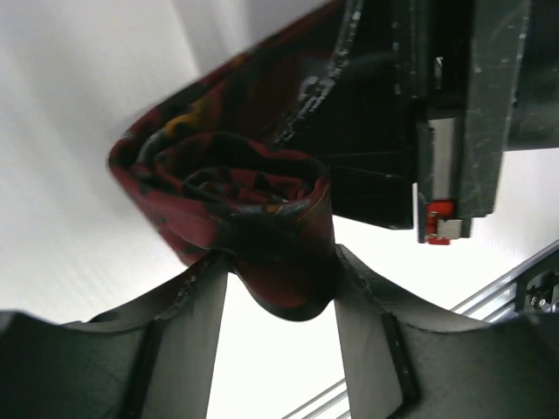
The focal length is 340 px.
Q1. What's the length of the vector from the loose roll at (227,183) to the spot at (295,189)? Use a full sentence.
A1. Measured point to point, the loose roll at (227,183) and the spot at (295,189) are 2.8cm apart.

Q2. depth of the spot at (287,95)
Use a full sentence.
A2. The depth of the spot at (287,95) is 16.6cm.

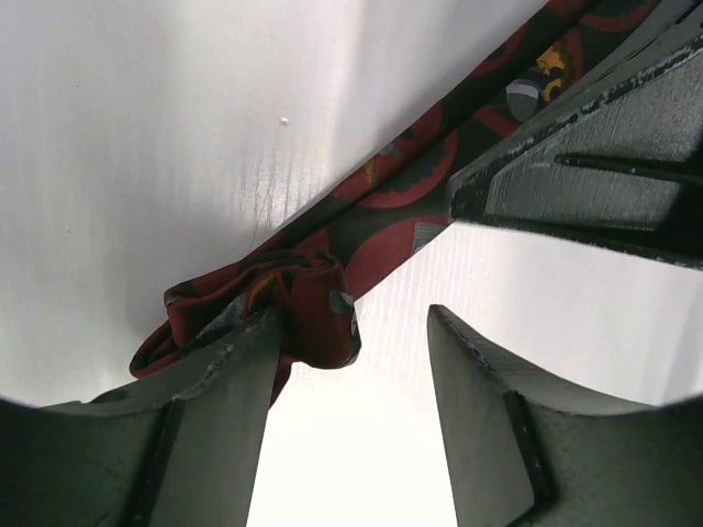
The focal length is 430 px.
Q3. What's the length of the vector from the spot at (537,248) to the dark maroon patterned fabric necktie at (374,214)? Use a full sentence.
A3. Measured point to point, the spot at (537,248) and the dark maroon patterned fabric necktie at (374,214) are 12.1cm apart.

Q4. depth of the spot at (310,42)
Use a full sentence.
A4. The depth of the spot at (310,42) is 15.1cm.

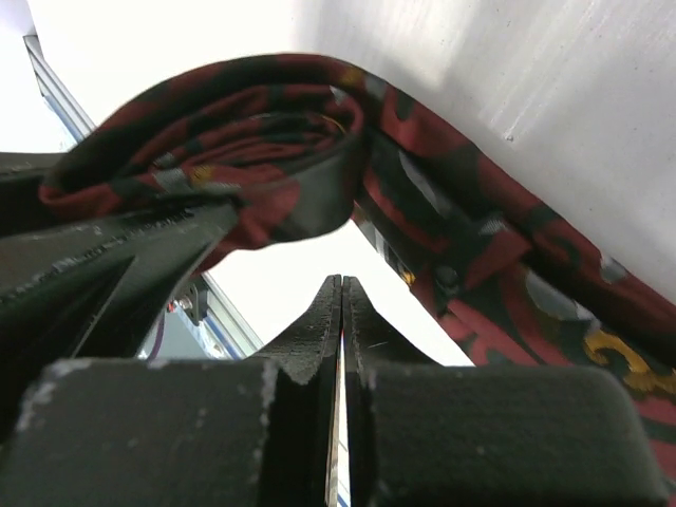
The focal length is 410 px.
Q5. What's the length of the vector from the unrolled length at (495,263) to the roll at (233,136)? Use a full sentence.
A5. Measured point to point, the unrolled length at (495,263) and the roll at (233,136) are 9.1cm apart.

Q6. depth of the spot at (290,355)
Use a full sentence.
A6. The depth of the spot at (290,355) is 8.3cm.

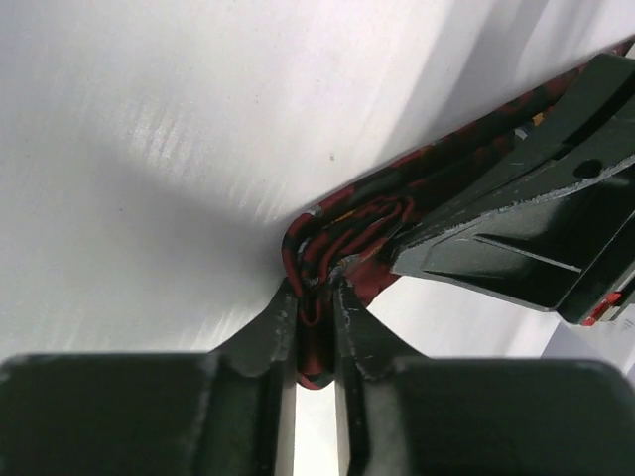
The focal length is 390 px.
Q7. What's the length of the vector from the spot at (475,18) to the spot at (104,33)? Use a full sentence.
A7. Measured point to point, the spot at (475,18) and the spot at (104,33) are 15.4cm apart.

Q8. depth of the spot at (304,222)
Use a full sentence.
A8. The depth of the spot at (304,222) is 14.2cm.

